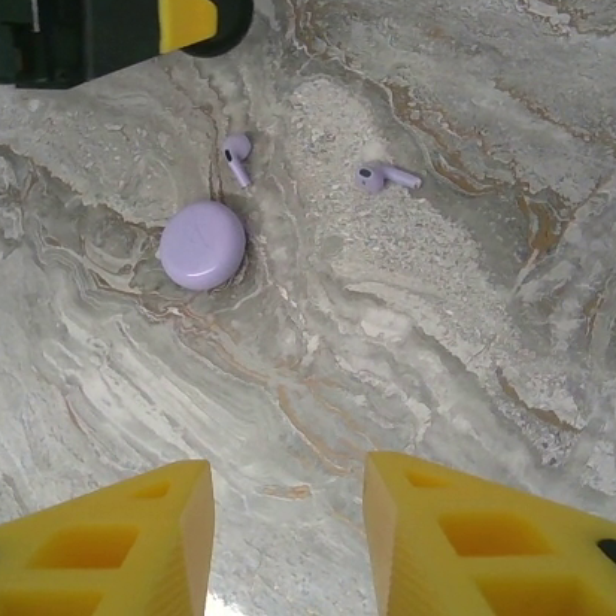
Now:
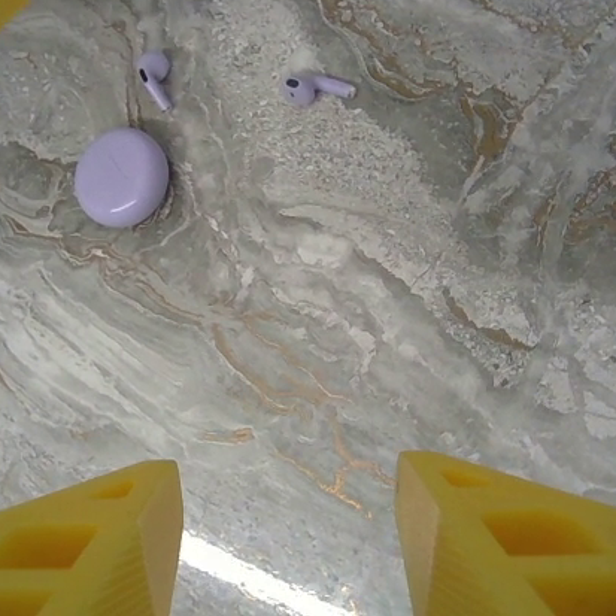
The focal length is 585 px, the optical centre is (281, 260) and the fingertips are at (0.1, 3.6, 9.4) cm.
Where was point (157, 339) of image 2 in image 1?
[225, 395]
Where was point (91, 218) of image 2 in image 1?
[171, 279]
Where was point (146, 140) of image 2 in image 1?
[227, 213]
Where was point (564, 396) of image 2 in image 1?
[610, 478]
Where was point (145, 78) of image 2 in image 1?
[229, 157]
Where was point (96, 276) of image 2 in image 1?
[171, 332]
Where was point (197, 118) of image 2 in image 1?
[274, 196]
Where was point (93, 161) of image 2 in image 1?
[177, 229]
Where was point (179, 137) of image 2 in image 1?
[256, 212]
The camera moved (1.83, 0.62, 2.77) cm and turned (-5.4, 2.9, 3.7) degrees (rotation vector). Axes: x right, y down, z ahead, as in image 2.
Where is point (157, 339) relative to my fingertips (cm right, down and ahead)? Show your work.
Same point in image 1: (225, 395)
Lens distortion: small
Corrected for the turn = (225, 395) rotated by (5.4, -2.9, -3.7) degrees = (203, 343)
Disparity in x = 203 - 157 = 46 px
Pixels from centre = 203 - 281 = -78 px
Depth = (focal length × move right - pixels from centre × move ahead) / disparity = (585 × 1.83 - (-78) × 2.77) / 46 = (1070.55 - (-216.06)) / 46 = 1286.61 / 46 = 28.0 cm
Right of the camera = (x - centre x) × depth / focal length = (157 - 281) × 28.0 / 585 = -5.9 cm
Down from the camera = (y - centre y) × depth / focal length = (339 - 260) × 28.0 / 585 = 3.8 cm
Offset = (right, down, depth) - fingertips = (-5.9, 3.8, 28.0) - (0.1, 3.6, 9.4) = (-6.0, 0.2, 18.6) cm
Between the fingers? no
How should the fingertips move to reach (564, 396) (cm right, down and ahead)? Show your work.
Same point in image 1: (610, 478)
Lens distortion: small, but the parallax is too slight for a reliable depth
Depth ≈ 21.4 cm
Right of the camera = (x - centre x) × depth / focal length = (564 - 281) × 21.4 / 585 = 10.4 cm
Down from the camera = (y - centre y) × depth / focal length = (396 - 260) × 21.4 / 585 = 5.0 cm
Offset = (right, down, depth) - fingertips = (10.4, 5.0, 21.4) - (0.1, 3.6, 9.4) = (10.3, 1.4, 12.0) cm
Between the fingers? no
